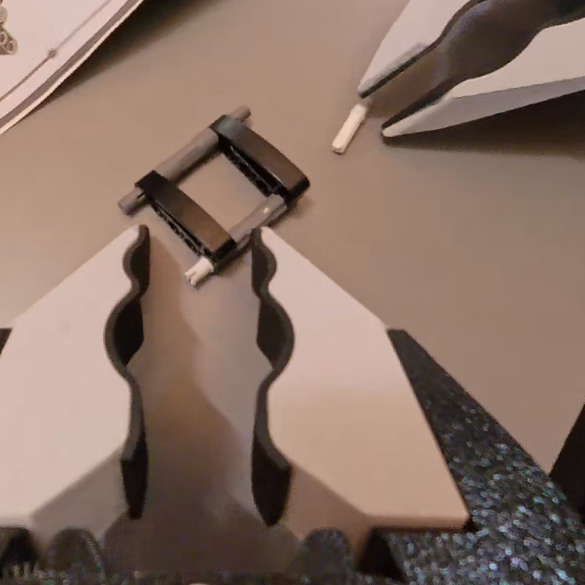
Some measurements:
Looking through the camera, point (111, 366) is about 8.2 centimeters away.
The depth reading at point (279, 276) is 11.2 centimeters.
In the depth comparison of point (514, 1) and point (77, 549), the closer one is point (77, 549).
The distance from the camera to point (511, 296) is 17.9 centimeters.
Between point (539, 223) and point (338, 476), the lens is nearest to point (338, 476).
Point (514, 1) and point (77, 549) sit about 24.7 centimeters from each other.
